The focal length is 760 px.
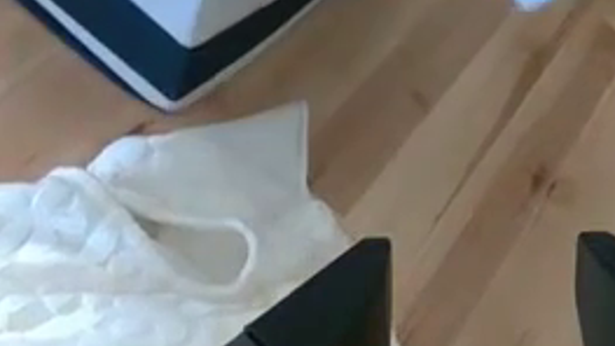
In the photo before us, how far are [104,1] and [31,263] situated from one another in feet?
0.431

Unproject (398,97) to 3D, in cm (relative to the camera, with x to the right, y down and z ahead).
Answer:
(5.8, -4.8, 47.0)

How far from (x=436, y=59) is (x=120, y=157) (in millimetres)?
228

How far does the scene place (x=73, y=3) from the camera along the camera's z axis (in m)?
0.390

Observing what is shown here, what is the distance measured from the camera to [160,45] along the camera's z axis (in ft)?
1.190

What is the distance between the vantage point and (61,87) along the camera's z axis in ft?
1.382

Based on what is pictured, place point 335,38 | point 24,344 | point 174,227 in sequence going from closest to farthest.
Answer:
point 24,344, point 174,227, point 335,38

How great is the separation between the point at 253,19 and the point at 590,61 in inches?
10.56

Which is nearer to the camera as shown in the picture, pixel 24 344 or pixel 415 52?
pixel 24 344

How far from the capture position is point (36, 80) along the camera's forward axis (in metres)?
0.420

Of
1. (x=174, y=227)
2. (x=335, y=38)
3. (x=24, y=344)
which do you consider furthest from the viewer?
(x=335, y=38)

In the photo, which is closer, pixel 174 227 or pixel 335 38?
pixel 174 227

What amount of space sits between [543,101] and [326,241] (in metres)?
0.214

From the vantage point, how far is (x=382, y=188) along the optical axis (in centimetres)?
43.7

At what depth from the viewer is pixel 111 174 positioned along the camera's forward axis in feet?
1.126

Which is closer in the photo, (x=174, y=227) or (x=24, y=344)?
(x=24, y=344)

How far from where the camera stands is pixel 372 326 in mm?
85

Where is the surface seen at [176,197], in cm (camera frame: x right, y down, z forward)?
(-5.7, 1.0, 34.9)

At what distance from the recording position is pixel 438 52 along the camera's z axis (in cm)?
49.4

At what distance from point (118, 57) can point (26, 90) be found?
0.053 m

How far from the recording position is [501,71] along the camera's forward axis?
0.499 metres

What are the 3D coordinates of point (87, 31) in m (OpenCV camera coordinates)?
(-0.111, -0.073, 0.403)

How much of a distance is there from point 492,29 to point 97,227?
0.316 metres
